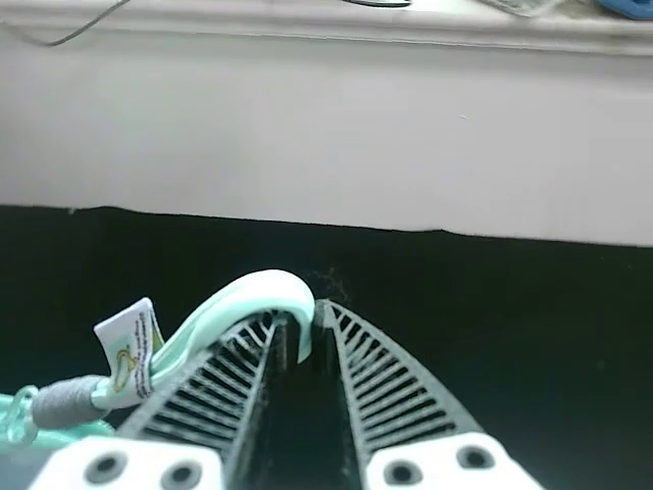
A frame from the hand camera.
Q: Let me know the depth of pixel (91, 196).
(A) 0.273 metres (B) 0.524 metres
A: B
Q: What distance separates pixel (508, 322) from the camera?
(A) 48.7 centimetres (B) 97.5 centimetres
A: A
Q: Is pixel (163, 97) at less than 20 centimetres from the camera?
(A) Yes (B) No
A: B
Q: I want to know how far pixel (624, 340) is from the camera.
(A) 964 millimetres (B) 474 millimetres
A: B
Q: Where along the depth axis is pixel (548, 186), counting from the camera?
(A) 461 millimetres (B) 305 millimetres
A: A
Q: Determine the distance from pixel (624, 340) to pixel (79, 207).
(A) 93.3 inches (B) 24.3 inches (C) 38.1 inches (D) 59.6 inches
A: B
